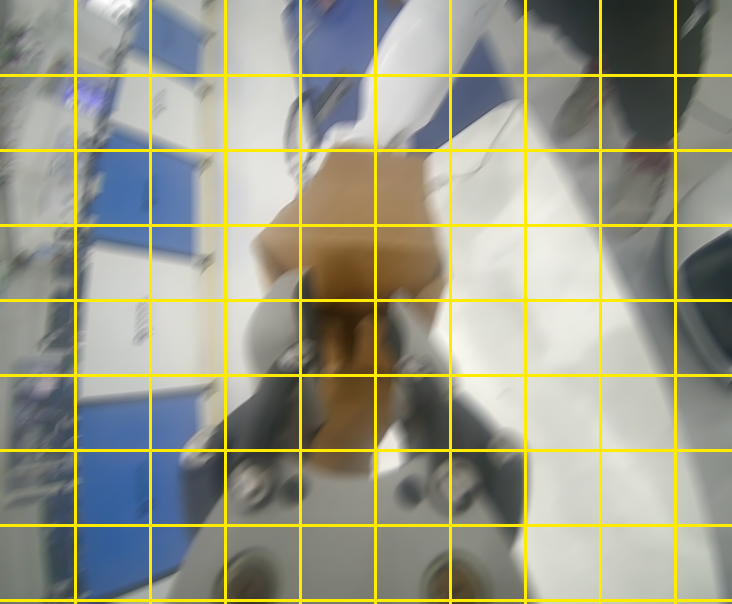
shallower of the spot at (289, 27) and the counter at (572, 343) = The counter at (572, 343).
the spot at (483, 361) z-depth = 0.50 meters.
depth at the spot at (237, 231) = 2.80 meters.
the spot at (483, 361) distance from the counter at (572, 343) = 0.14 meters.
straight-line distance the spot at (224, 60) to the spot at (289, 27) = 4.24 meters.
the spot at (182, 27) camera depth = 3.77 meters.
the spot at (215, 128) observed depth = 3.64 meters.
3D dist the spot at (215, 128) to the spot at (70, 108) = 2.02 meters.
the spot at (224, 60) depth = 3.72 meters.
